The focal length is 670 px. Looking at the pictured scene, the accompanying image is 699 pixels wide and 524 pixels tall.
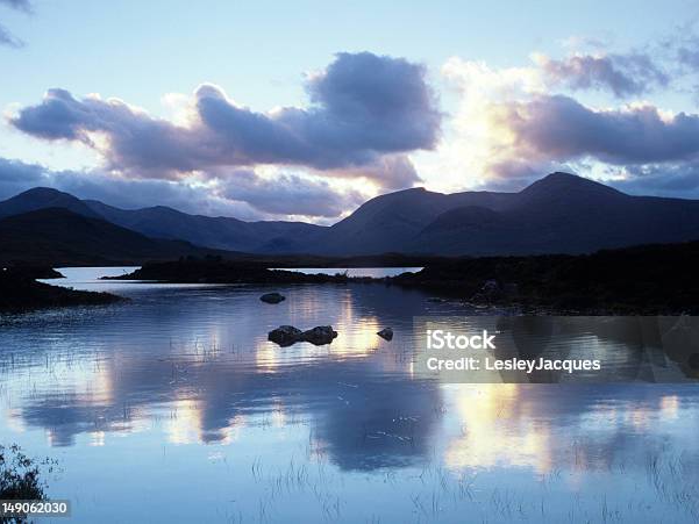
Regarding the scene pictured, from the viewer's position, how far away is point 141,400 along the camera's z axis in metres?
25.9

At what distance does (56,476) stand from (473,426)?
12212 mm

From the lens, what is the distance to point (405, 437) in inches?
801

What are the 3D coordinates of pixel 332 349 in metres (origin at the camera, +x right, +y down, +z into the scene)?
(-1.05, 5.27, 40.65)

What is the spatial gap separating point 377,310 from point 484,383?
40.7 m

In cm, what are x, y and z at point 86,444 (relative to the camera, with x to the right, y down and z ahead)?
(-765, 532, 1959)

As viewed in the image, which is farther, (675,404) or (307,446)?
(675,404)

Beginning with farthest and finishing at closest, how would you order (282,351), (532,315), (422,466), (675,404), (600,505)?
(532,315)
(282,351)
(675,404)
(422,466)
(600,505)

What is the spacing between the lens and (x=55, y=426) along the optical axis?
21741 millimetres

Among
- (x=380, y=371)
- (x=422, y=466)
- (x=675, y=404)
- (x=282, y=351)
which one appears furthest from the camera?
(x=282, y=351)

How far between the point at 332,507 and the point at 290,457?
11.9 ft

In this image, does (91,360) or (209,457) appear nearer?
(209,457)

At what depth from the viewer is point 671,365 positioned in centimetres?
3226

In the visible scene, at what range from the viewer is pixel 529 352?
36.7 meters

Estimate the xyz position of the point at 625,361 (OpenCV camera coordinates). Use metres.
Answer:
(13.68, 4.97, 33.42)

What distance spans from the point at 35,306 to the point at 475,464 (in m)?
67.1

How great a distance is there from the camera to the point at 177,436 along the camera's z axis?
67.4 feet

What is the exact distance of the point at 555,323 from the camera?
5026 centimetres

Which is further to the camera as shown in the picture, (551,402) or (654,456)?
(551,402)

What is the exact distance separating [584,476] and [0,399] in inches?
856

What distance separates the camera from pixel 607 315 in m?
53.9

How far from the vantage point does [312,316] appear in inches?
2534

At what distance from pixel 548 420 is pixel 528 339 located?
2013 cm
